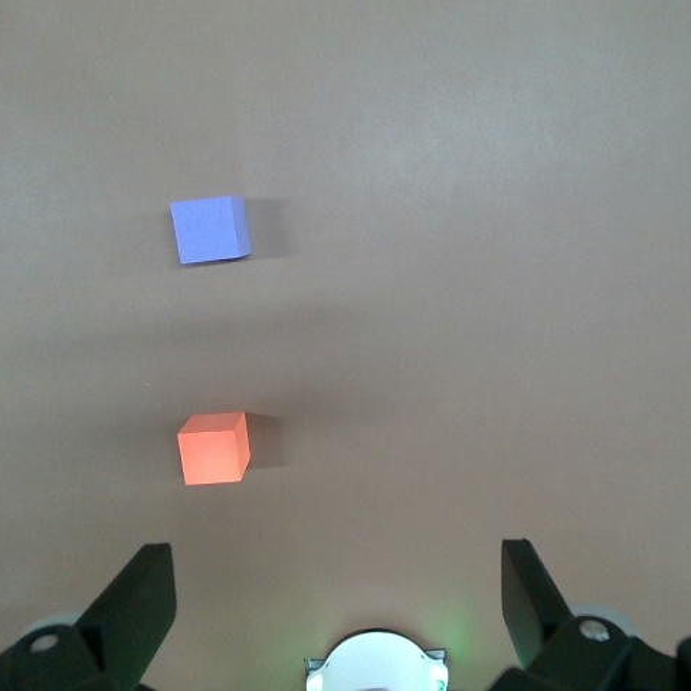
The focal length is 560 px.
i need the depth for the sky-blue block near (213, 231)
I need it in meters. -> roughly 0.544 m
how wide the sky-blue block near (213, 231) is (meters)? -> roughly 0.069 m
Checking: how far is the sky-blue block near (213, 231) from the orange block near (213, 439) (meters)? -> roughly 0.220 m
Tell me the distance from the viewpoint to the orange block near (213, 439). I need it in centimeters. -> roughly 59.8 cm
